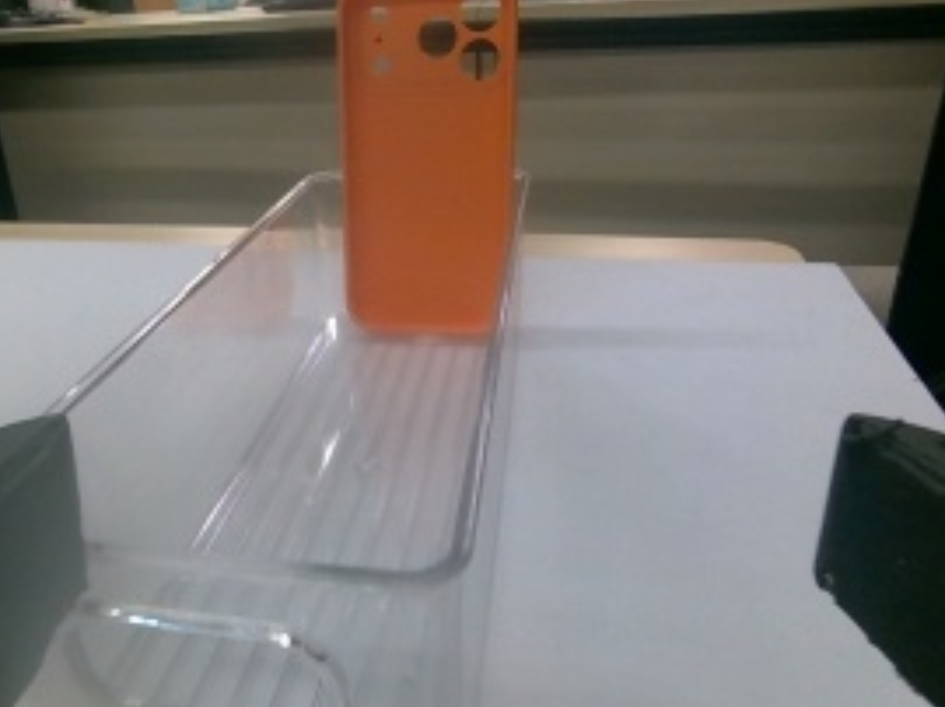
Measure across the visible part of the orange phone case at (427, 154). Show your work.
Actual span ~ 7.7 cm
Opposite edges: (341, 154), (516, 154)
Span in pixels = 516 - 341 = 175 px
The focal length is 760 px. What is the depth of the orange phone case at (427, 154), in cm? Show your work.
Depth = focal length * actual span / span in pixels = 760 * 7.7 / 175 = 33.4 cm
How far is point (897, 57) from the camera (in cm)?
130.0
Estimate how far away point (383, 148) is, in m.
0.336
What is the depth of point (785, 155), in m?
1.412
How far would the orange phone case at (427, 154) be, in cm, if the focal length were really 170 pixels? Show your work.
Depth = focal length * actual span / span in pixels = 170 * 7.7 / 175 = 7.5 cm
